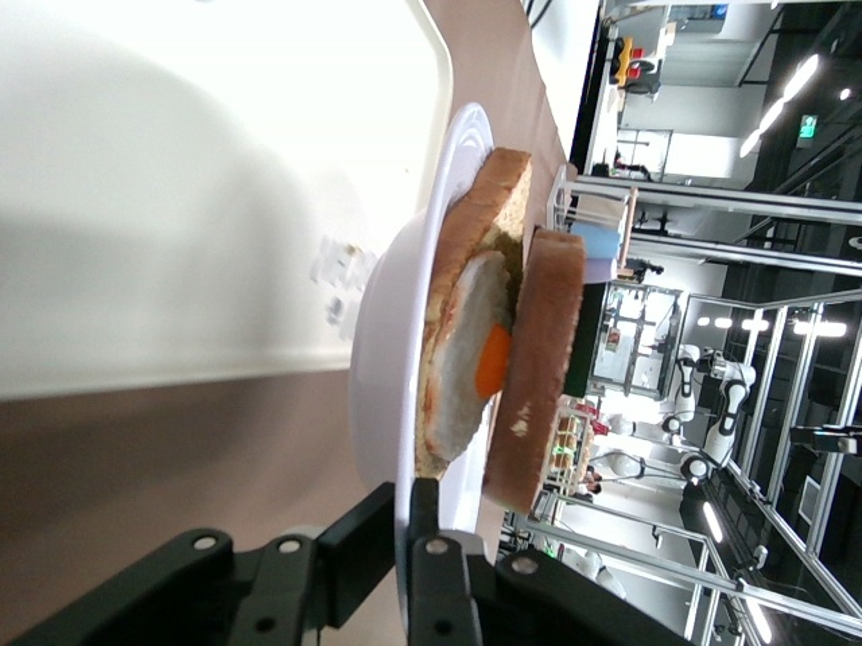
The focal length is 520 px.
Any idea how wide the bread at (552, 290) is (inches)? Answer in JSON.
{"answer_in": 0.6}
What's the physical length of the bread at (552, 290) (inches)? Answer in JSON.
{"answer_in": 3.5}
